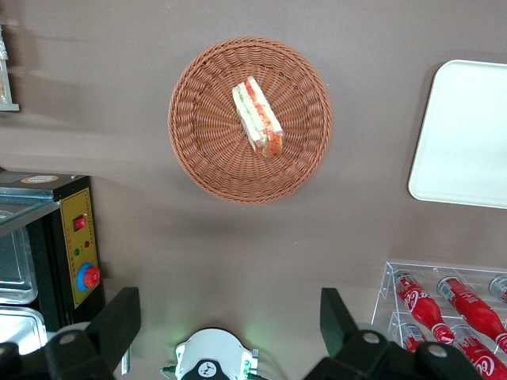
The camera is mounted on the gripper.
Would a 70 centimeters slot accommodate the round reddish-brown wicker basket widthwise?
yes
Distance, the bottle rack at (x=476, y=281) to the round reddish-brown wicker basket at (x=214, y=150) in centimetres?
around 64.0 centimeters
What's the camera depth reading for the round reddish-brown wicker basket in centimetres?
around 61.0 centimeters
